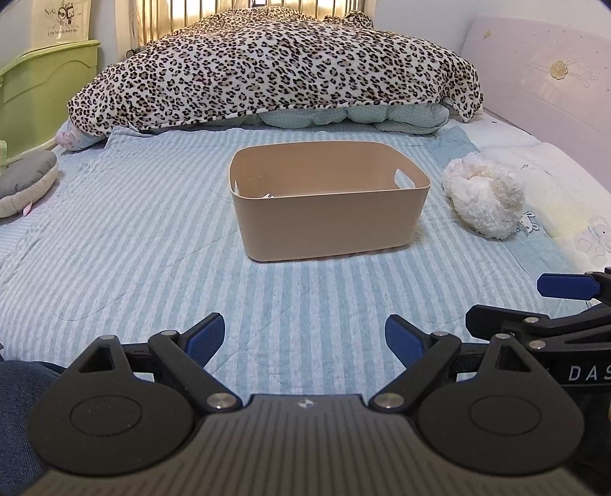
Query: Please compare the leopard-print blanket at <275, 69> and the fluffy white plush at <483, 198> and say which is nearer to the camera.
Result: the fluffy white plush
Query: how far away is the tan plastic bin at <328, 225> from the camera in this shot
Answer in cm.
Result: about 36.5 centimeters
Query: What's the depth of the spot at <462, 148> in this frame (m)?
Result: about 0.754 meters
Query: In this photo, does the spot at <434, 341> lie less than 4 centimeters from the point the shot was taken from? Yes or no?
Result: no
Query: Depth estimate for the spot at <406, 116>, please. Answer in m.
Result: about 0.846 meters
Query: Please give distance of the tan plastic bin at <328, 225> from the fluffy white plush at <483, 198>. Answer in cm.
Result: about 30.6 centimeters
